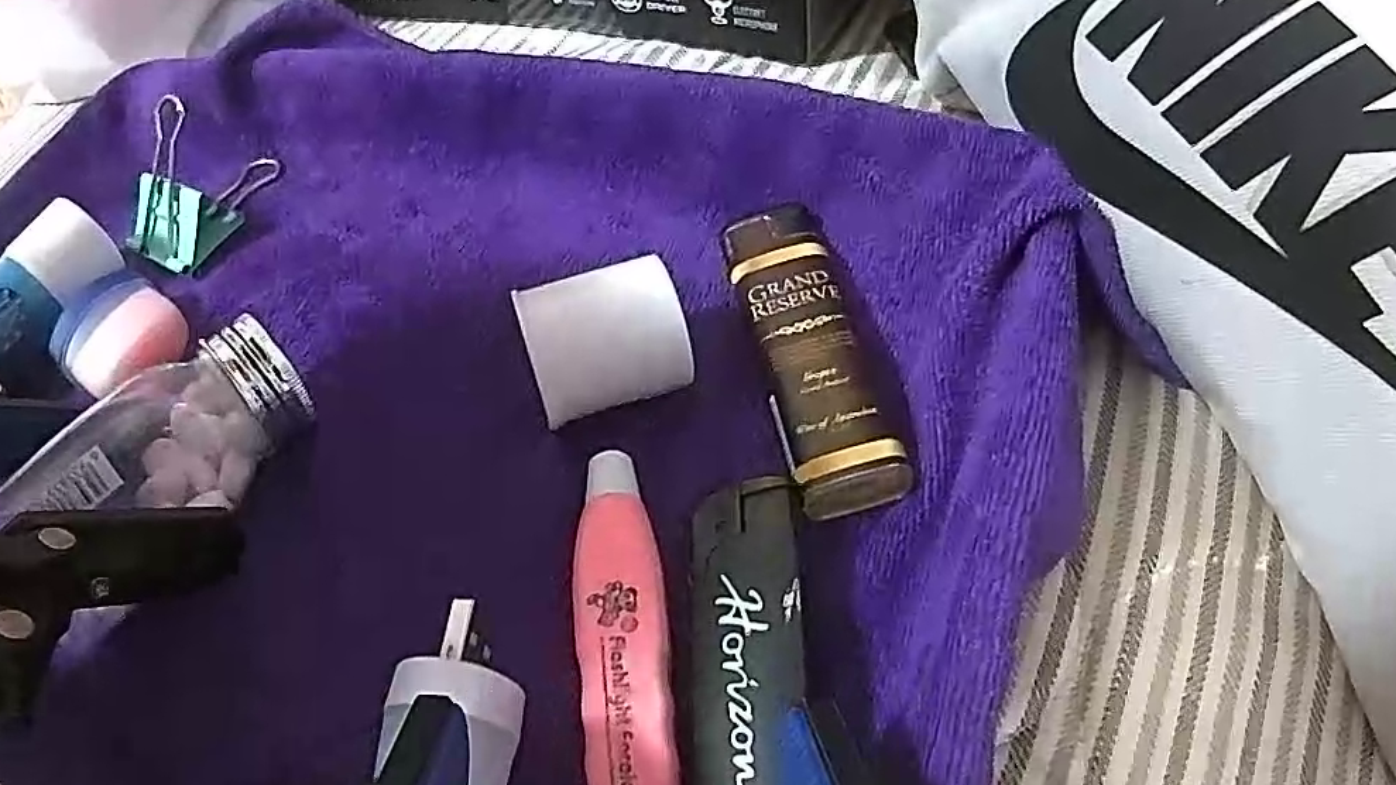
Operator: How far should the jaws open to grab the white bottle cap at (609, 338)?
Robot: 31 millimetres
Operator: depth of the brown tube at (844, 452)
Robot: 161 millimetres
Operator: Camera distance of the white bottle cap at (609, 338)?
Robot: 167 millimetres
